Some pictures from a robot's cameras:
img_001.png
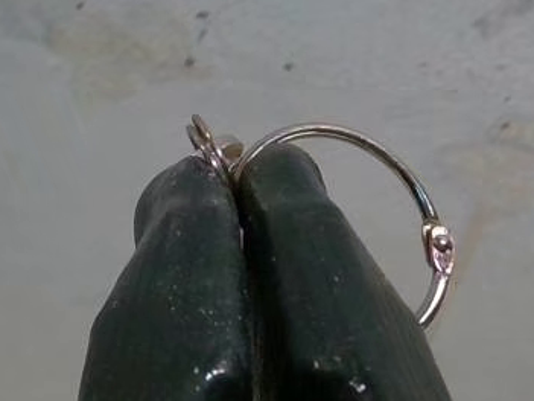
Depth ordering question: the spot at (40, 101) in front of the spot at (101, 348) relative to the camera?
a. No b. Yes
a
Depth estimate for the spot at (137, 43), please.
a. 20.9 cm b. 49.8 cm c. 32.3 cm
c
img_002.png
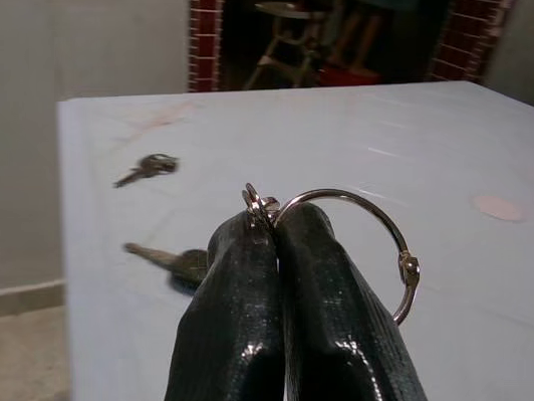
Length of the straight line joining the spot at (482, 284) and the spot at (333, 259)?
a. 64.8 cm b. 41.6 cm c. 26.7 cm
c
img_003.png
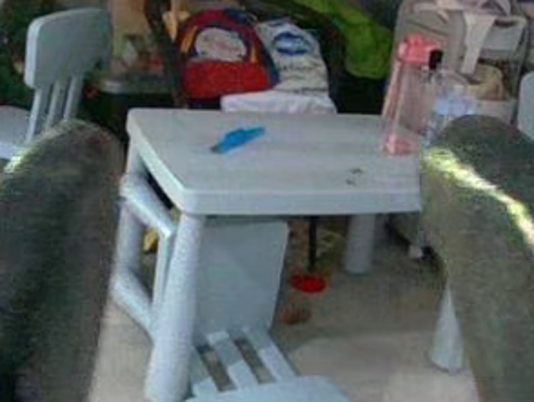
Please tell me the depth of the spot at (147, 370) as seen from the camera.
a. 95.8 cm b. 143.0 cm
b
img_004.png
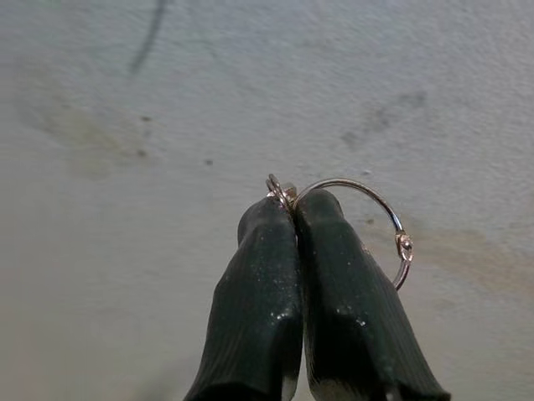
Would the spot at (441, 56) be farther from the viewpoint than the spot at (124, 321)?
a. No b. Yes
a
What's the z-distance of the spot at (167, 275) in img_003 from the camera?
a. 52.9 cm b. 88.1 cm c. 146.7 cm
c
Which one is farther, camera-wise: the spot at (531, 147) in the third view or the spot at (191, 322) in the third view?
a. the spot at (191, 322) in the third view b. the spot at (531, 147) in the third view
a
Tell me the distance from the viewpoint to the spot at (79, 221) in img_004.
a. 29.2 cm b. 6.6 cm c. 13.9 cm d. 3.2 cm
a
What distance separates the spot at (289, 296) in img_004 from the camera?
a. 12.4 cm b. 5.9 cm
b
